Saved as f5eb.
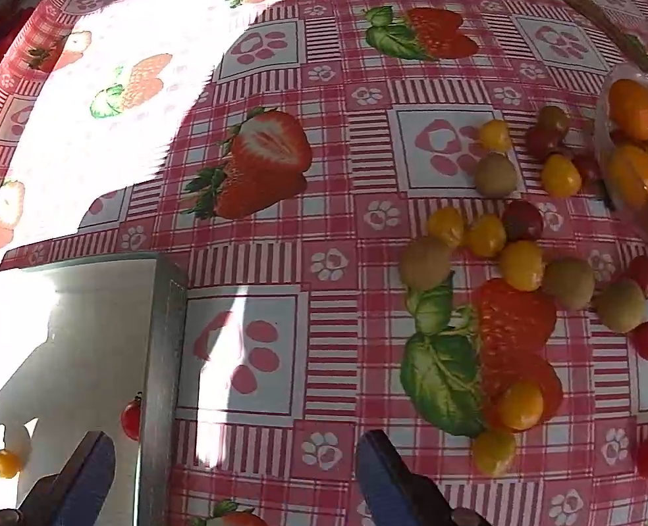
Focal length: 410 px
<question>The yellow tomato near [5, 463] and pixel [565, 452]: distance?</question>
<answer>0.322 meters</answer>
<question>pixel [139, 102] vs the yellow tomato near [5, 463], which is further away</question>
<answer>pixel [139, 102]</answer>
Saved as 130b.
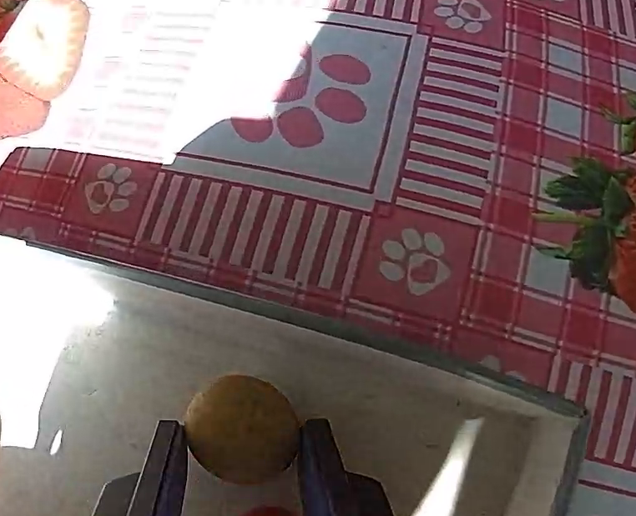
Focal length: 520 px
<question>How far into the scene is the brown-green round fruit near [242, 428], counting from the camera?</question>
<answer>0.108 meters</answer>
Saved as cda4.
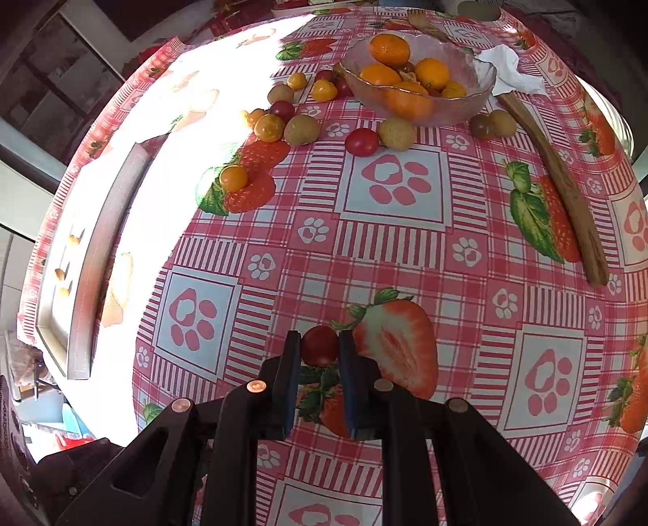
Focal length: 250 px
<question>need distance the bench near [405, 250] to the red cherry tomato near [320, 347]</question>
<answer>0.074 meters</answer>
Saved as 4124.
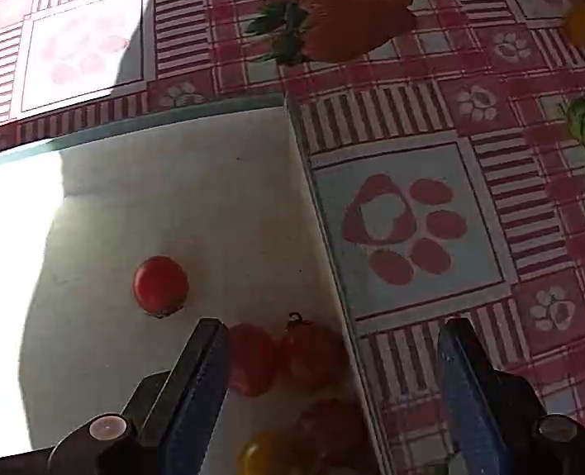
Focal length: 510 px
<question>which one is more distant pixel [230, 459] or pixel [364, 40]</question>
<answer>pixel [364, 40]</answer>
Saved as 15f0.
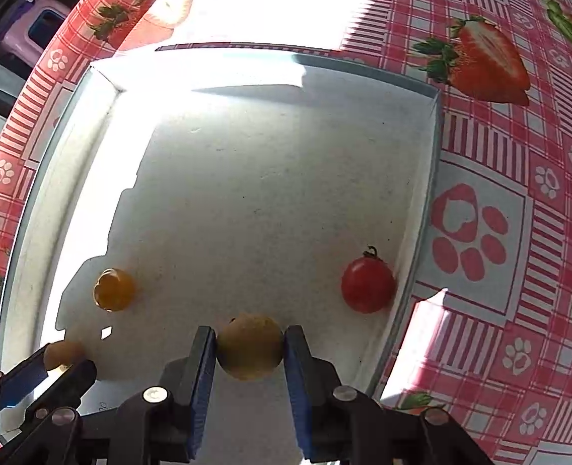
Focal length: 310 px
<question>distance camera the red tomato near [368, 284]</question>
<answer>0.117 meters</answer>
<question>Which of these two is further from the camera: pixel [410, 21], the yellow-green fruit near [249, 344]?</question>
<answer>pixel [410, 21]</answer>
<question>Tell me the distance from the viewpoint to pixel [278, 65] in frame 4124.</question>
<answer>0.216 meters</answer>
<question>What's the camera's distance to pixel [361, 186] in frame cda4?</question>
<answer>0.158 meters</answer>
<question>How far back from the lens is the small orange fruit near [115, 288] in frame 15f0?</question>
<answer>0.133 meters</answer>
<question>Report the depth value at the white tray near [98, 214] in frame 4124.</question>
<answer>0.193 meters</answer>
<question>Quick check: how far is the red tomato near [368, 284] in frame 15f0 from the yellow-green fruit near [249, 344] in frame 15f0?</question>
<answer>0.051 meters</answer>
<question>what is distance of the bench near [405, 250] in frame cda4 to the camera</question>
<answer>0.140 meters</answer>
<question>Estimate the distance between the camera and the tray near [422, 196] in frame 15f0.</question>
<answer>0.110 meters</answer>
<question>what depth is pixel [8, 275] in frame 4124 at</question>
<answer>0.187 meters</answer>
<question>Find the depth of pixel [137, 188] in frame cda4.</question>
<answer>0.226 meters</answer>
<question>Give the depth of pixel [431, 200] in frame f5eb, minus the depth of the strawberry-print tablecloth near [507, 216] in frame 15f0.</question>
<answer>0.091 meters</answer>
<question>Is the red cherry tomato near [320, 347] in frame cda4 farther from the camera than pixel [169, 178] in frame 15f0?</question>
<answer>no</answer>
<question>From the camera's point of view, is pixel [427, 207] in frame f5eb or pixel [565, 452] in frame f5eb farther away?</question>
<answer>pixel [427, 207] in frame f5eb</answer>
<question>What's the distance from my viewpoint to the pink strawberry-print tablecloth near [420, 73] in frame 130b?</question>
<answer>0.156 meters</answer>
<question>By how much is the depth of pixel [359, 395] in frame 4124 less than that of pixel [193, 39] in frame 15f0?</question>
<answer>0.041 meters</answer>
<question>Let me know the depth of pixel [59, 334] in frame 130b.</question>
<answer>0.140 meters</answer>
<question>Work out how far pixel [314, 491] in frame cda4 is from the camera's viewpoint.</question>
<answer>0.113 meters</answer>
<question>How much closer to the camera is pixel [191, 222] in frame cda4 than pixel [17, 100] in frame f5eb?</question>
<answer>0.141 meters</answer>
